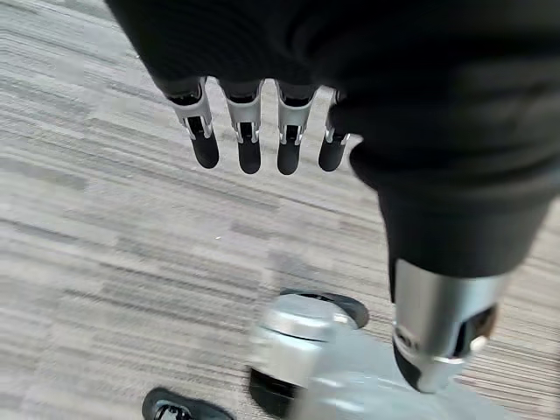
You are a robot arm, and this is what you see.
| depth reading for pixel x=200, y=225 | 0.56m |
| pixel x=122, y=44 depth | 0.62m |
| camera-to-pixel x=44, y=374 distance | 0.49m |
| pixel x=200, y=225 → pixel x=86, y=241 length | 0.22m |
